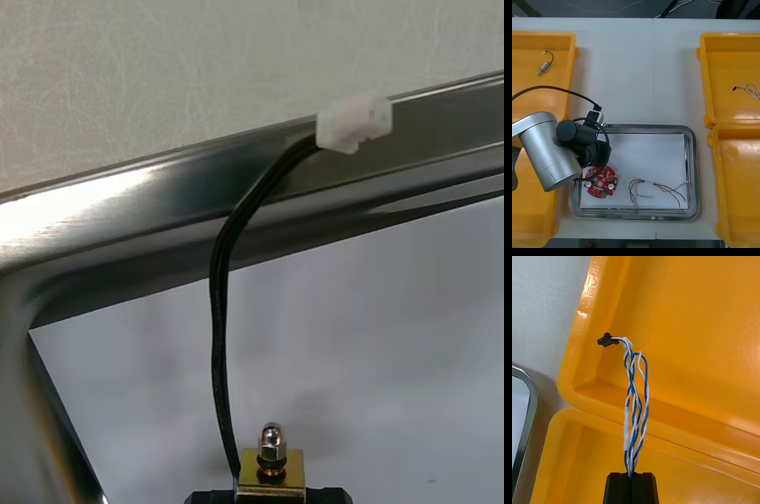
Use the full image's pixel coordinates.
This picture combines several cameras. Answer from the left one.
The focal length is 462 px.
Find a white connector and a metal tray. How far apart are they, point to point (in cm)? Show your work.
White connector: pixel (355, 125), depth: about 7.5 cm
Metal tray: pixel (140, 199), depth: about 7.5 cm
Offset in the image plane: about 3.7 cm
Depth offset = 7.5 - 7.5 = 0.0 cm
Distance = sqrt(offset in the image plane^2 + depth offset^2) = sqrt(3.7^2 + 0.0^2) = 3.7 cm
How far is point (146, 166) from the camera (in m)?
0.074
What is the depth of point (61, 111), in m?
0.099
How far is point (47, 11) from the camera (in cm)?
9.5
